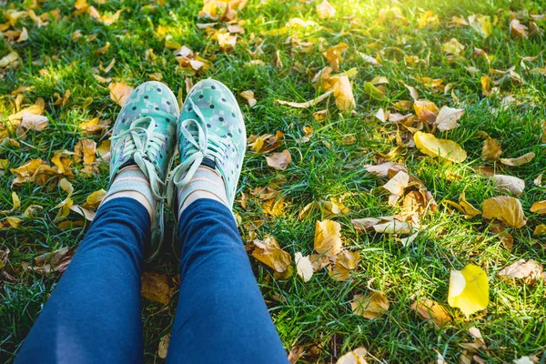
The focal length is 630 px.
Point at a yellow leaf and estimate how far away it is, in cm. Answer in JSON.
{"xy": [307, 102], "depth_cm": 94.9}
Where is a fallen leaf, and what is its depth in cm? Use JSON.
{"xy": [439, 147], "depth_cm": 86.2}
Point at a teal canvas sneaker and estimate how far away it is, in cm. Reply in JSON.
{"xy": [148, 145], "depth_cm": 83.4}
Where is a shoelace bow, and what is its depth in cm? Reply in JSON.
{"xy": [197, 148], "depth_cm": 82.7}
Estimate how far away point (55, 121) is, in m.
0.96
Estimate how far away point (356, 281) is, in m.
0.75
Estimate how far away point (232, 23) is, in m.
1.11
